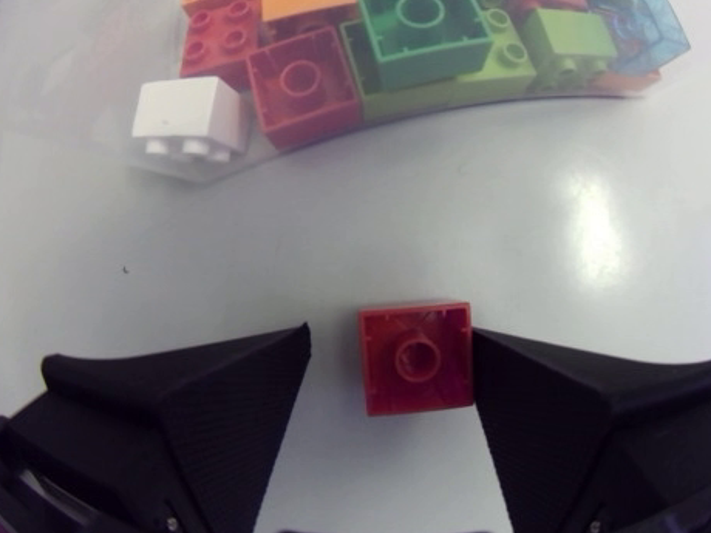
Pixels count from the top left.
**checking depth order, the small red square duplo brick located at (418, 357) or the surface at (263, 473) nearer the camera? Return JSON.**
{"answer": "surface at (263, 473)"}

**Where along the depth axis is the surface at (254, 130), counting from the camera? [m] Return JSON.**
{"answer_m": 0.119}

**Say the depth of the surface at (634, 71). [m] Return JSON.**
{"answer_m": 0.084}

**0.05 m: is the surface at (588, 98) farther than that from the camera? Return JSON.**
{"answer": true}

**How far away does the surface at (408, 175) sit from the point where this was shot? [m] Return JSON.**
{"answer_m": 0.120}

